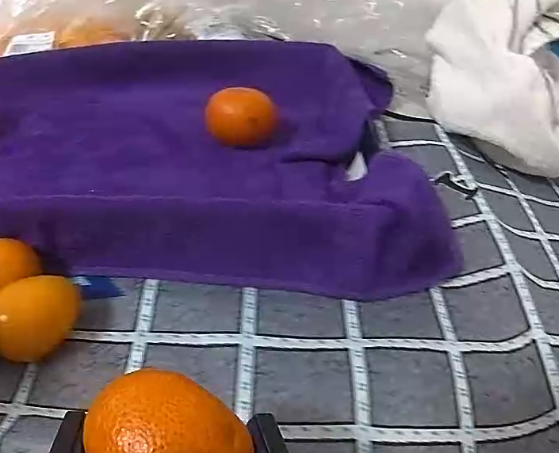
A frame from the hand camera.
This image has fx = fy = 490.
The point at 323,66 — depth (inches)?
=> 13.4 inches.
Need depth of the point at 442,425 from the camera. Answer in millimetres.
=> 163 millimetres.
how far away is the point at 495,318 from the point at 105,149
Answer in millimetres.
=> 236 millimetres.
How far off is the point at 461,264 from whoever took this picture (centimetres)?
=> 22.7 centimetres.
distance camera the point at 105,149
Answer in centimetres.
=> 28.6 centimetres.
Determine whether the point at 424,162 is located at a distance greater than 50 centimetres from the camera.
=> No.
